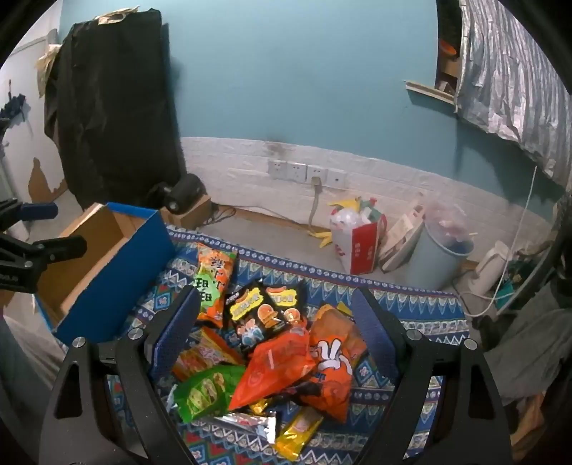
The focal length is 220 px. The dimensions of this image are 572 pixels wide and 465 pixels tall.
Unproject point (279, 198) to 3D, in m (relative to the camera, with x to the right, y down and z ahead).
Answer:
(0.012, -0.155, 1.030)

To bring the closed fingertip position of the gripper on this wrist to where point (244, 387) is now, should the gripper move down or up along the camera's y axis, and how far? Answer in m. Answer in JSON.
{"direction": "down", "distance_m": 0.125}

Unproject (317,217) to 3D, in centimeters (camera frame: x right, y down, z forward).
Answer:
(18.8, -6.6, 101.3)

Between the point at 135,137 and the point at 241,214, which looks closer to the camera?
the point at 135,137

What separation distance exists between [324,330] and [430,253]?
24.79 inches

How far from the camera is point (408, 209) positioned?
0.782 meters

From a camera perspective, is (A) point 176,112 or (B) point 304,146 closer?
(B) point 304,146

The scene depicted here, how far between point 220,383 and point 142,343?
0.685 ft

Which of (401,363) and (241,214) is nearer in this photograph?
(401,363)

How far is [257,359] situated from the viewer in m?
0.224

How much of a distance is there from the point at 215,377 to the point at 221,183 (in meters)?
0.999

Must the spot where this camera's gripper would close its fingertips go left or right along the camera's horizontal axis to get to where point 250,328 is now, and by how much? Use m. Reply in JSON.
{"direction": "left", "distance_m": 0.041}

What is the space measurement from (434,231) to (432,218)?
4.8 cm

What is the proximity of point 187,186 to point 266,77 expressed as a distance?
25.36 inches

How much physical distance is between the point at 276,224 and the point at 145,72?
3.223ft

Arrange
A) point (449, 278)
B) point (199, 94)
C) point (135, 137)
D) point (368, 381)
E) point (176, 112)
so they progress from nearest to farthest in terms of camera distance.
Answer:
point (368, 381) < point (449, 278) < point (135, 137) < point (199, 94) < point (176, 112)

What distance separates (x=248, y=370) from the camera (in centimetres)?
21.7

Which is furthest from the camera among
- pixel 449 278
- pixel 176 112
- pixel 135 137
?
pixel 176 112

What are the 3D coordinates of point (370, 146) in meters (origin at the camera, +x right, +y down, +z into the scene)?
(0.349, -0.316, 0.726)

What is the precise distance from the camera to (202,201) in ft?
3.635

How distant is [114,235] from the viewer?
480 mm

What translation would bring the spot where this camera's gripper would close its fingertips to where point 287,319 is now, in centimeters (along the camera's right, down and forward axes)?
(1.4, 9.1, 17.5)

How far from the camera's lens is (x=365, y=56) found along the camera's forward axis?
517 mm

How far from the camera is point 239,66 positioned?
0.687 meters

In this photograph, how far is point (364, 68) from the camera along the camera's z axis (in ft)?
1.804

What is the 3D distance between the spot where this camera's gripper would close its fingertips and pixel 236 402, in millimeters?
153

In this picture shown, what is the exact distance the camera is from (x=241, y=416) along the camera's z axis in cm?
20.8
